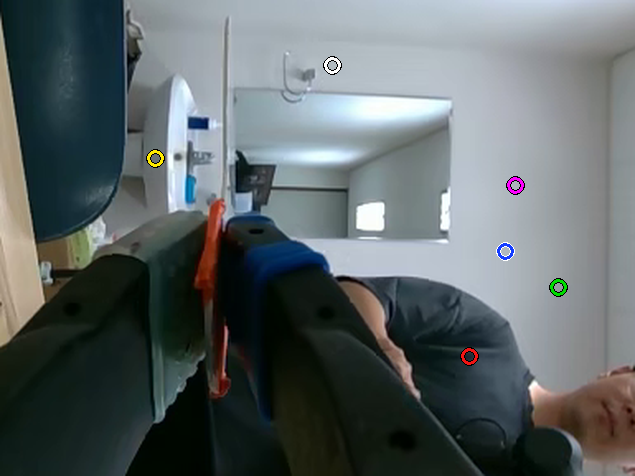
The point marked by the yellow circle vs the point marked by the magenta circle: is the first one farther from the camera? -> No
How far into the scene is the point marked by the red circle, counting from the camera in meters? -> 1.16
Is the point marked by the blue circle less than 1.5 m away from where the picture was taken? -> No
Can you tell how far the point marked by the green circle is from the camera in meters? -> 2.81
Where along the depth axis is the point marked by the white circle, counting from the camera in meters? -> 2.71
